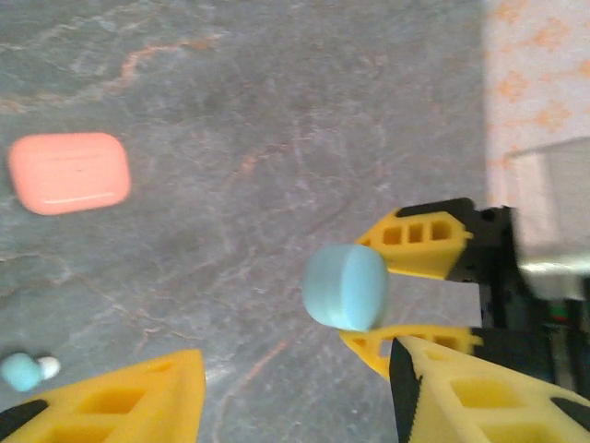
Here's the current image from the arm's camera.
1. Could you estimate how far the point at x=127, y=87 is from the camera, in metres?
0.242 metres
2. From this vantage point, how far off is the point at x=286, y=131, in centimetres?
33.9 centimetres
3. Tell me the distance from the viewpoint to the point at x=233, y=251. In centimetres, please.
30.2 centimetres
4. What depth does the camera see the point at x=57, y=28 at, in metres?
0.214 metres
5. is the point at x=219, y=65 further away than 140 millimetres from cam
Yes
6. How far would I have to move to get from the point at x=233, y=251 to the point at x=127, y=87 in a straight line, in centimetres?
14.4 centimetres
